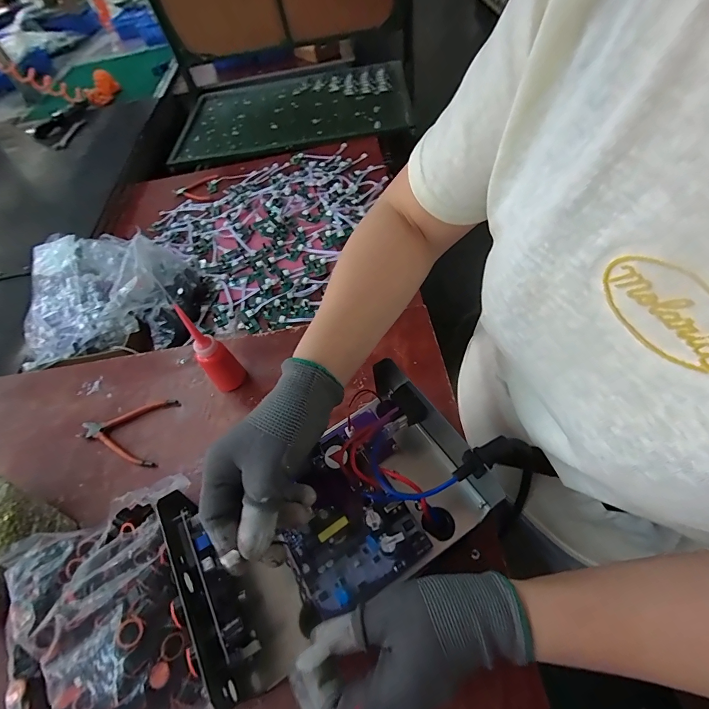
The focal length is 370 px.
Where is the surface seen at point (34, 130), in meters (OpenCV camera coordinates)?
(-1.154, -0.810, 1.334)

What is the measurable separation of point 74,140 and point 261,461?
1631mm

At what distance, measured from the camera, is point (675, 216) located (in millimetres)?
158

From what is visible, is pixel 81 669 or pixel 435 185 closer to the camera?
pixel 435 185

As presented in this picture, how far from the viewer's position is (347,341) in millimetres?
298

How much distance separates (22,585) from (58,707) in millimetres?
121

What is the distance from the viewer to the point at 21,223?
1.106 metres

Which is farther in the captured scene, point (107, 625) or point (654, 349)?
point (107, 625)

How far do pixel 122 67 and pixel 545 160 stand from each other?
2.617 m

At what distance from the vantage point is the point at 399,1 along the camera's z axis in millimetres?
1353

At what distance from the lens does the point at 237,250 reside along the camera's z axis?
89.0 centimetres

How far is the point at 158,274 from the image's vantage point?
0.821m

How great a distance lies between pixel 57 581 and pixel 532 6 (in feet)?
2.057

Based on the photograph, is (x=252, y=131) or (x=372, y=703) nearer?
(x=372, y=703)

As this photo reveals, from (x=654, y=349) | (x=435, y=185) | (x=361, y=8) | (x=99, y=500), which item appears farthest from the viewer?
(x=361, y=8)

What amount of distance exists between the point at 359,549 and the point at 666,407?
231mm

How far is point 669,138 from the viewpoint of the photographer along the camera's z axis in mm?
152

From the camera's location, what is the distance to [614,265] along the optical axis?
0.183m

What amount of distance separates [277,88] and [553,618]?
71.83 inches

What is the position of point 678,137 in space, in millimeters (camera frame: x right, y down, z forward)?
(131, -88, 149)

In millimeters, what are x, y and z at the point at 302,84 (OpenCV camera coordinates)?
(-206, -1073, 1469)

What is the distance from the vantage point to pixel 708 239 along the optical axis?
0.498 feet

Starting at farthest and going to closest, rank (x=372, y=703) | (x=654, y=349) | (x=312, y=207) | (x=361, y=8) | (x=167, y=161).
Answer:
(x=361, y=8) → (x=167, y=161) → (x=312, y=207) → (x=372, y=703) → (x=654, y=349)
